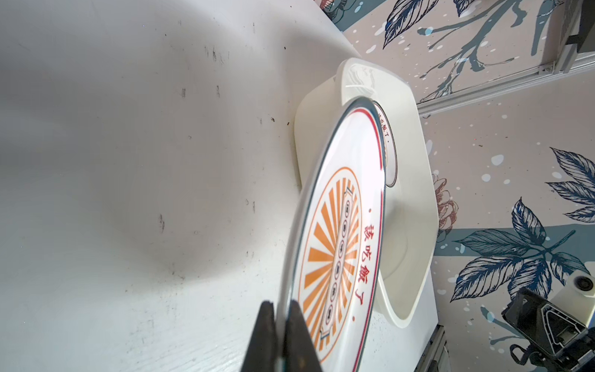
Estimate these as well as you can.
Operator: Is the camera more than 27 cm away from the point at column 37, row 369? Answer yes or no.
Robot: No
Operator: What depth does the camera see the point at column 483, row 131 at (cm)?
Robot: The depth is 88.4 cm.
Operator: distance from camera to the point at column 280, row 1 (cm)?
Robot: Around 35.9 cm.
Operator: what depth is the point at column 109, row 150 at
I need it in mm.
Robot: It's roughly 160 mm from the lens.
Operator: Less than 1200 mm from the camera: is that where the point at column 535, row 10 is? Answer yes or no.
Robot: Yes
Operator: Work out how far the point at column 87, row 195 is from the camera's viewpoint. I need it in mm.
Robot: It's 148 mm away.
